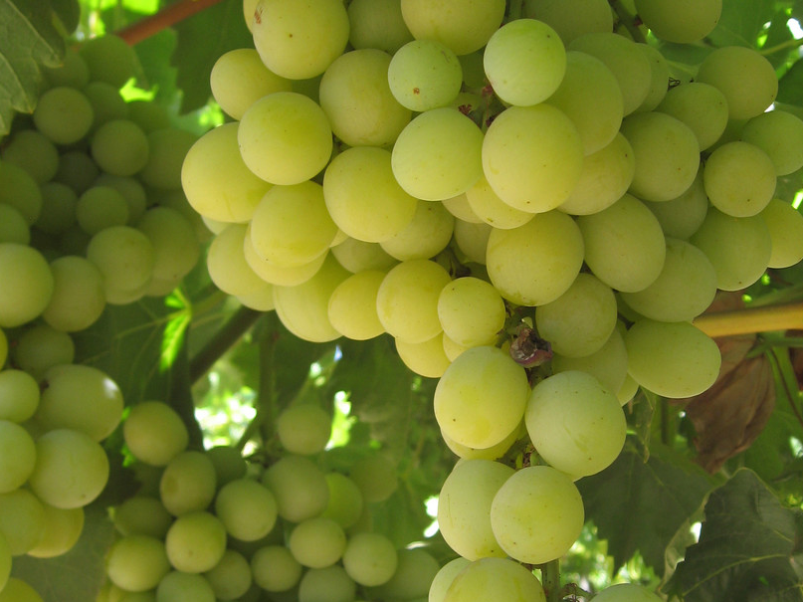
Operator: The pale green grape at column 575, row 423 — how wide is it in reality? Measure in millimeters.
Robot: Just about 19 mm.
Operator: The yellow-green grape at column 532, row 157 — how wide is it in reality? Measure in millimeters.
Robot: Just about 20 mm.
